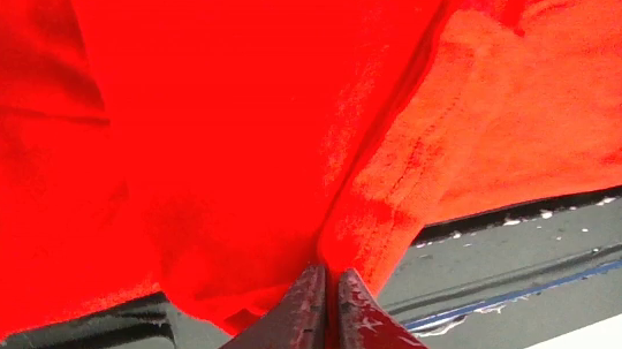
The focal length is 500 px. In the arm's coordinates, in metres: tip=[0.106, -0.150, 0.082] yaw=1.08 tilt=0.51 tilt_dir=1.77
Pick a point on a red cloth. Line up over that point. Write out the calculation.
Red cloth: pixel (189, 111)
Going straight down, the gripper lands at: (303, 232)
Offset right in the image ≈ -0.028 m
Offset up in the image ≈ 0.040 m
Image right, in the arm's axes = (cos(yaw), sin(yaw)) = (cos(1.08), sin(1.08)) = (0.471, 0.882)
Image up, in the arm's axes = (-sin(yaw), cos(yaw)) = (-0.882, 0.471)
Move = offset right * image right + offset up * image up = -0.028 * (0.471, 0.882) + 0.040 * (-0.882, 0.471) = (-0.048, -0.006) m
New position = tip + move = (0.106, -0.150) + (-0.048, -0.006) = (0.058, -0.156) m
Distance to move = sqrt((-0.048)^2 + (-0.006)^2) = 0.048 m
Already lined up (within 0.02 m)? 0.048 >= 0.02, so no
